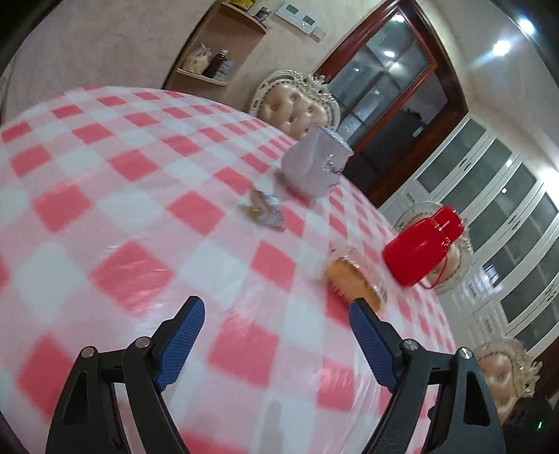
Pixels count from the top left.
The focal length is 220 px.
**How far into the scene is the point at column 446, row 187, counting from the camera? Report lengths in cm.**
about 163.9 cm

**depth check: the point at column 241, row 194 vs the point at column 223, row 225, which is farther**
the point at column 241, row 194

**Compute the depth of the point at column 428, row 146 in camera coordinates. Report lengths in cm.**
about 180.5 cm

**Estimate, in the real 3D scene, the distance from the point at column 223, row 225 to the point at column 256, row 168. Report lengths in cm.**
about 20.6 cm

